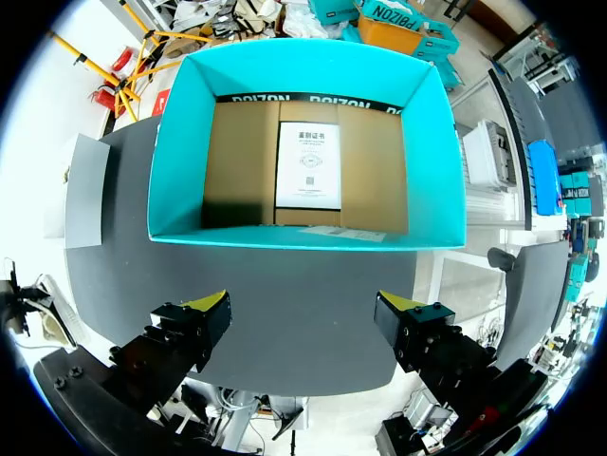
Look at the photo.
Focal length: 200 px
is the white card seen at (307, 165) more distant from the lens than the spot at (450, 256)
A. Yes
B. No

B

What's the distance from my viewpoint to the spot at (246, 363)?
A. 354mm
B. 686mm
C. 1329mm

A

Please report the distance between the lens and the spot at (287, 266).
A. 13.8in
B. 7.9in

A

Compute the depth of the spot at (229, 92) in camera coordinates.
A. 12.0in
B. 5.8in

A

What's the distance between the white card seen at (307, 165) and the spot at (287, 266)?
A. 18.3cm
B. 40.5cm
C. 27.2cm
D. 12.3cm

A

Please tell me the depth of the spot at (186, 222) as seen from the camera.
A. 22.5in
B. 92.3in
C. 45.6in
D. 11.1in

D

